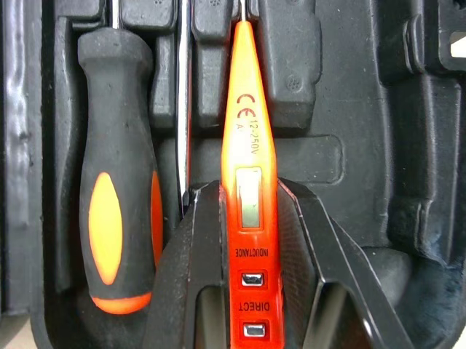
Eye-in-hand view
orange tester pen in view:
yes
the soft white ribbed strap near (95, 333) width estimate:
can't see any soft white ribbed strap
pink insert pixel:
can't see any pink insert
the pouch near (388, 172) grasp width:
not in this picture
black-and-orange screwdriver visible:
yes
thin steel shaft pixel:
(183, 109)
